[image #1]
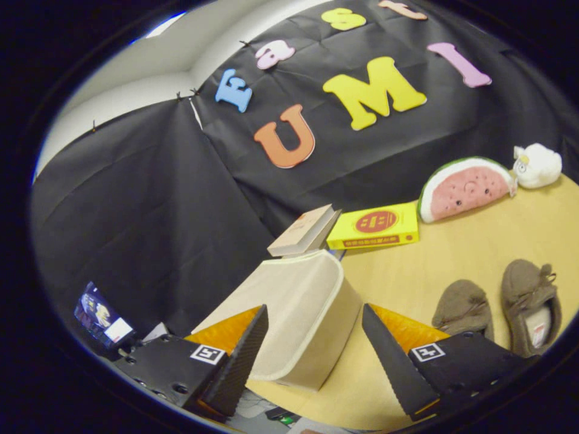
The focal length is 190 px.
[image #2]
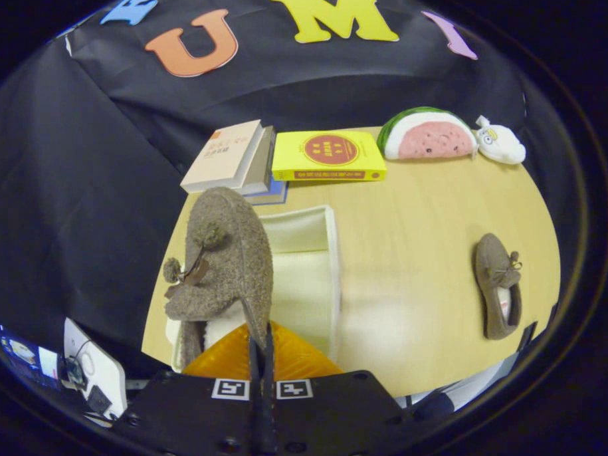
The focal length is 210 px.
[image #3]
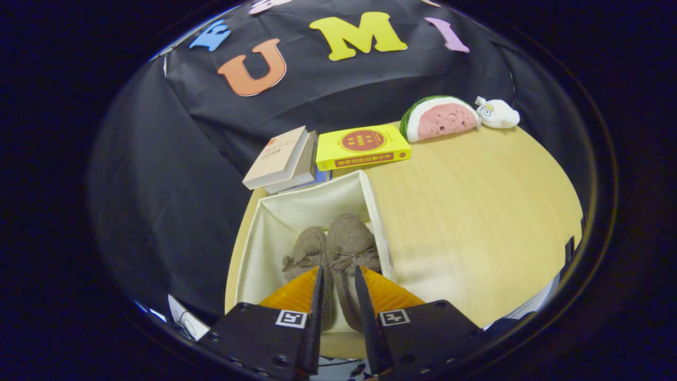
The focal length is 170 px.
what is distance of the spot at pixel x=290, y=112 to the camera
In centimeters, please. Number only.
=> 66.5
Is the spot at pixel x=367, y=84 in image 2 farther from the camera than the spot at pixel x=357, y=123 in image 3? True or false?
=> false
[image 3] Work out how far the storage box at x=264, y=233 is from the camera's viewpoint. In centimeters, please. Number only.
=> 24.6
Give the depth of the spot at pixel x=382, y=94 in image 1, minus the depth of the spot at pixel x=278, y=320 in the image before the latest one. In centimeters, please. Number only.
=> 22.4
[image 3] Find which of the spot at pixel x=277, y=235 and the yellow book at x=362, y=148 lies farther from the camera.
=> yellow book at x=362, y=148
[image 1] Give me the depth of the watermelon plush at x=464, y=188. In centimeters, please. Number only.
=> 33.3
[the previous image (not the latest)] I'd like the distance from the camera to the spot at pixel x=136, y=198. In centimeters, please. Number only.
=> 68.2
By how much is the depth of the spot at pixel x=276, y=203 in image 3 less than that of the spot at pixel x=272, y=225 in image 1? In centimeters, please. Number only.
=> 92.1
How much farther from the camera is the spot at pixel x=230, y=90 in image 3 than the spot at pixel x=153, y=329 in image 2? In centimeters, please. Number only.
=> 16.8
